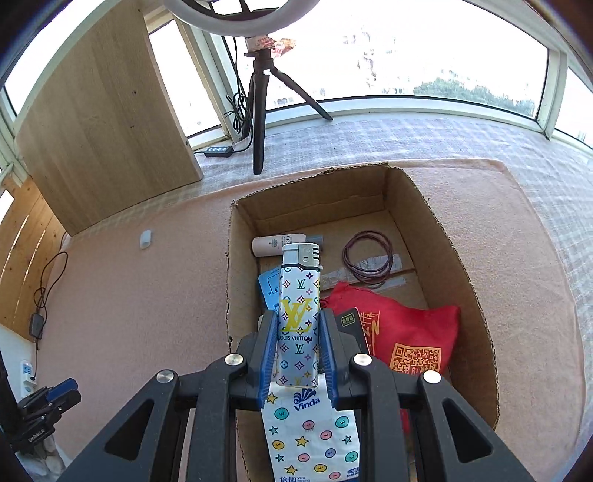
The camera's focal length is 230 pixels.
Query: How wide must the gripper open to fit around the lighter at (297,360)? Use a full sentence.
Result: The real width of the lighter at (297,360) is roughly 0.8 inches.
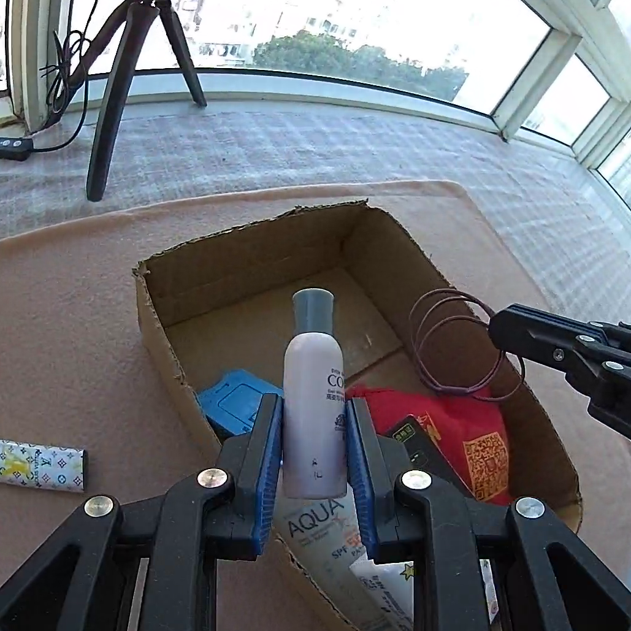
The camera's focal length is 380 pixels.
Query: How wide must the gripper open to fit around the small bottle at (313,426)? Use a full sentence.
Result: The real width of the small bottle at (313,426) is roughly 0.8 inches.
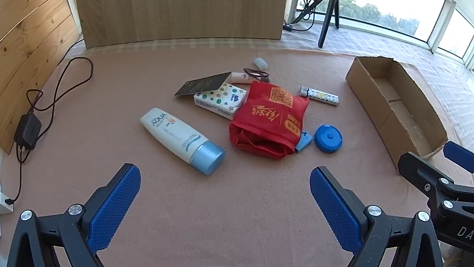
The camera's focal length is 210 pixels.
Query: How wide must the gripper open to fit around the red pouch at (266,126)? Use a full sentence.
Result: The real width of the red pouch at (266,126) is roughly 3.9 inches.
